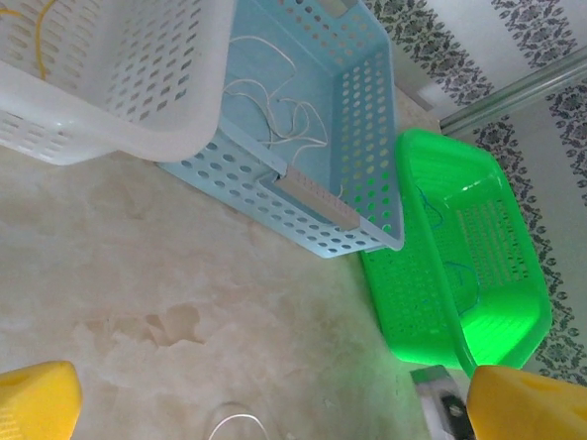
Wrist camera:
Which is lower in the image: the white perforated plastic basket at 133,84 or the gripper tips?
the gripper tips
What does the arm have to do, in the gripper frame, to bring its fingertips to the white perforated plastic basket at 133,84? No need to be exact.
left: 8 cm, up: 5 cm, forward: 18 cm
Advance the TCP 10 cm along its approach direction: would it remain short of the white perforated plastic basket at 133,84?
yes
